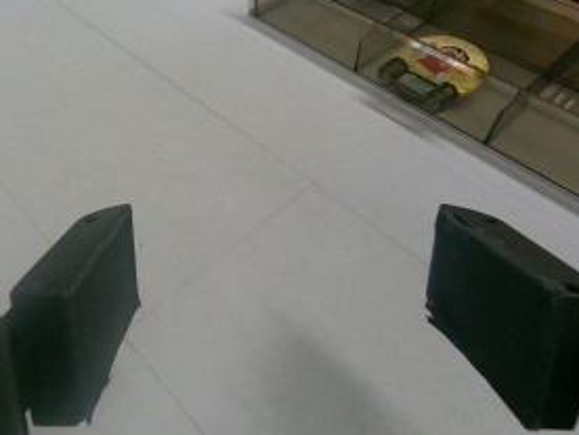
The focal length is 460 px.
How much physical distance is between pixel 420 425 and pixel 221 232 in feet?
0.292

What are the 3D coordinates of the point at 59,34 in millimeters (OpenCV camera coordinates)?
(-129, -102, 241)

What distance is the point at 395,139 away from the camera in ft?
0.672

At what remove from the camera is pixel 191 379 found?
0.136 m

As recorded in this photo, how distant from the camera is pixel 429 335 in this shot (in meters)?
0.152

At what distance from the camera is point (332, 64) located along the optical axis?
0.776ft

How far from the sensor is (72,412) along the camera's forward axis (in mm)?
67

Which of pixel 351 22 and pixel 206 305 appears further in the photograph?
pixel 351 22

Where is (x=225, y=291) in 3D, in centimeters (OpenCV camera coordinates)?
(-2.2, 2.5, 15.5)

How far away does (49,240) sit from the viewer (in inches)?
6.31

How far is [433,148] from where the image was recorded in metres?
0.203

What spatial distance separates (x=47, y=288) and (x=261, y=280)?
9.9cm

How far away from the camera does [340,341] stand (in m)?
0.148

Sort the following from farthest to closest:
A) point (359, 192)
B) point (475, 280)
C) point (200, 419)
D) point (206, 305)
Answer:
point (359, 192), point (206, 305), point (200, 419), point (475, 280)

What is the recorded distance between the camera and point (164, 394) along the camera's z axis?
133 millimetres

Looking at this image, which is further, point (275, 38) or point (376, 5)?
point (376, 5)

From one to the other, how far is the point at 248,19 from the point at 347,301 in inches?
7.07

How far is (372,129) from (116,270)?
5.97 inches

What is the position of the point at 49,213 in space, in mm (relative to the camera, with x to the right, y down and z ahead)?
(-93, -2, 168)

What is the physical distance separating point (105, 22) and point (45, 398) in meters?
0.242

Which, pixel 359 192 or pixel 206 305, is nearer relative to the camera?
pixel 206 305

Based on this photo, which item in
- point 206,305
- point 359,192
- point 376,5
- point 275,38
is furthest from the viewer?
point 376,5
